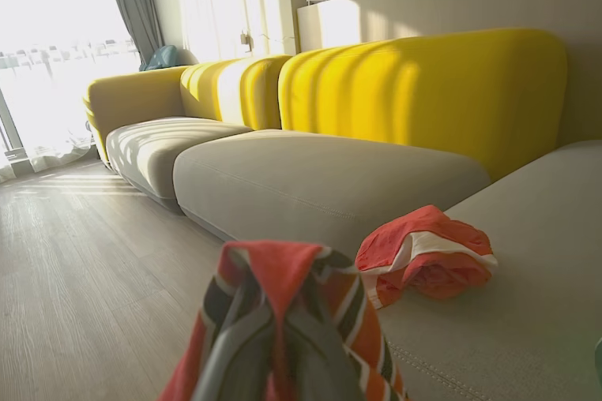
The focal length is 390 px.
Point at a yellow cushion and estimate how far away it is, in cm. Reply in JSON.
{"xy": [458, 92], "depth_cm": 116.1}
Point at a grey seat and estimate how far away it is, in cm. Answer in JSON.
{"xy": [145, 144], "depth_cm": 203.0}
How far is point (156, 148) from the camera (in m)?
1.90
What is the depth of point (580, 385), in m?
0.38
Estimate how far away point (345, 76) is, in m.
1.53
